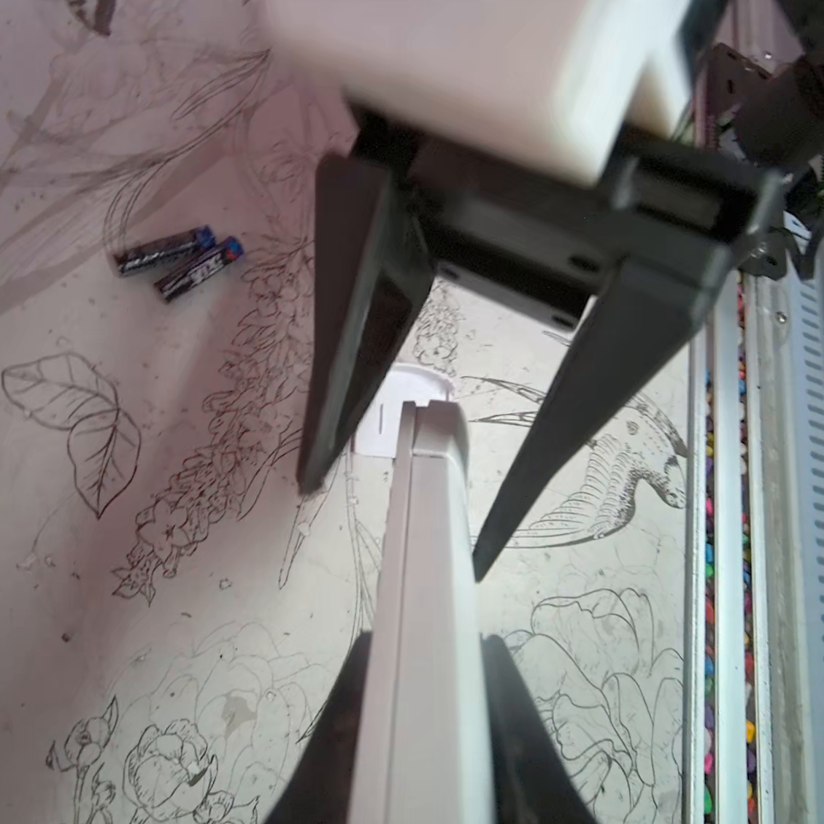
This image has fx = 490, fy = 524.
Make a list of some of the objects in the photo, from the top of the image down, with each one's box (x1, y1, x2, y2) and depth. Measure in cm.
black battery: [112, 226, 217, 277], 21.8 cm
black battery: [155, 236, 244, 302], 22.4 cm

